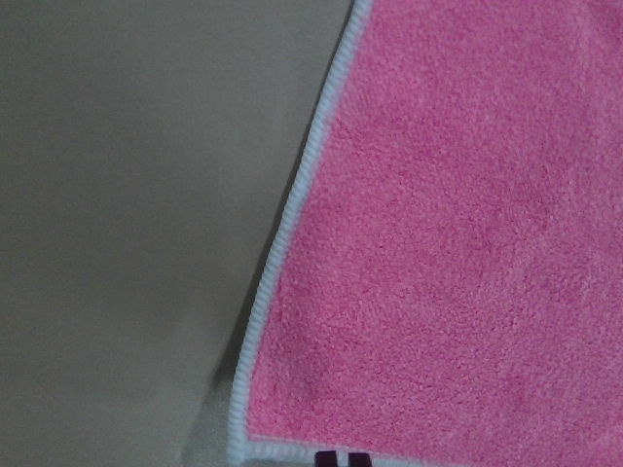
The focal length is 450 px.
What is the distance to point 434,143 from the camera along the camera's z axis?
20.9 centimetres

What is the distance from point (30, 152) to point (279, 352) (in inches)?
5.03

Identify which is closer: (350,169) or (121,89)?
(121,89)

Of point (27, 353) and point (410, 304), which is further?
point (410, 304)

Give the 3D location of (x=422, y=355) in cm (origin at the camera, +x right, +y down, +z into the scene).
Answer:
(5.4, 5.8, 21.9)

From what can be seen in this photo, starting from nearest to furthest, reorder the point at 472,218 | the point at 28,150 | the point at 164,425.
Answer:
1. the point at 28,150
2. the point at 164,425
3. the point at 472,218

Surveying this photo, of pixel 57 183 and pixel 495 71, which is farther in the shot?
pixel 495 71

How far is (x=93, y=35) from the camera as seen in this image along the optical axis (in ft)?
0.55

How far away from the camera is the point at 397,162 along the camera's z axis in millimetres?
207

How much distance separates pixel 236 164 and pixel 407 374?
0.419ft

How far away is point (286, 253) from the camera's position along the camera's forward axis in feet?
0.66

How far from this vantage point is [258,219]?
196 mm

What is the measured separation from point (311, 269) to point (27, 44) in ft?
0.46

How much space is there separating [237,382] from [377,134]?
127mm

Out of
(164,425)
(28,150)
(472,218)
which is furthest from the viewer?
(472,218)

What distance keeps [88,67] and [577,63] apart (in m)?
0.22

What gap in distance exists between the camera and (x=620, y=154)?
235 millimetres

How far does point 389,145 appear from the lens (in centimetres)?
20.6

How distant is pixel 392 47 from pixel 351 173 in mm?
59

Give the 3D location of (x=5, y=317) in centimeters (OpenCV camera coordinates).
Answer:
(-11.6, 3.1, 17.1)

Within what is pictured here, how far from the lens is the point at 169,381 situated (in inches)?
7.63

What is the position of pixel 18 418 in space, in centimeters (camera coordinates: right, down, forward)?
(-11.6, 7.2, 17.7)

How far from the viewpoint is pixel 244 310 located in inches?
7.82
